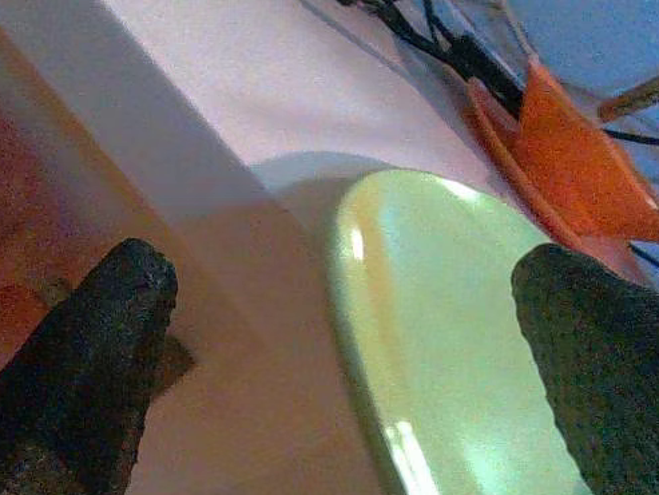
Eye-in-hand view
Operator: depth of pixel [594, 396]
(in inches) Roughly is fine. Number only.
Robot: 3
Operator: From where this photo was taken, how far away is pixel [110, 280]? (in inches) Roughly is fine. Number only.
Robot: 3
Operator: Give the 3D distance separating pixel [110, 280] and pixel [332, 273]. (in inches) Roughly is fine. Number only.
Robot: 2
